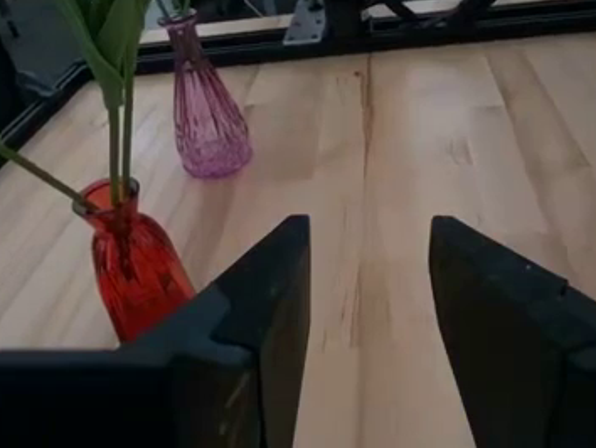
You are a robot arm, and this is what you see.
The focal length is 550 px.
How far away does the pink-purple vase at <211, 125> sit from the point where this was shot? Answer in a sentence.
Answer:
That's 49.2 cm.
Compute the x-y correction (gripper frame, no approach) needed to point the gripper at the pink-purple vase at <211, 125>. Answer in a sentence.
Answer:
It's 11.7 cm left and 9.2 cm down in the gripper's frame.
